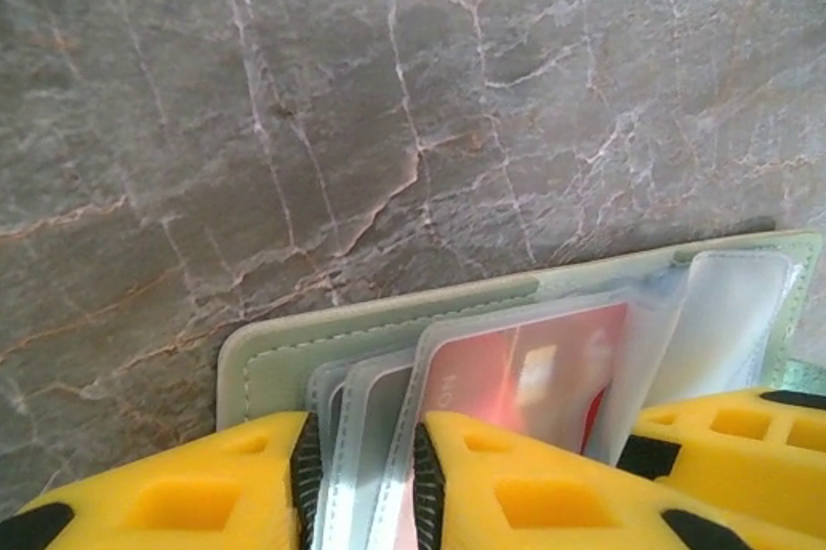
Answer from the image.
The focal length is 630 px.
With respect to the gripper tips, the lateral displacement of the open green card holder seen at (x=272, y=363) is 1.3 cm to the left.
In end-effector coordinates, the vertical delta from the gripper's pointing axis to the open green card holder seen at (x=272, y=363) is 1.4 cm up.
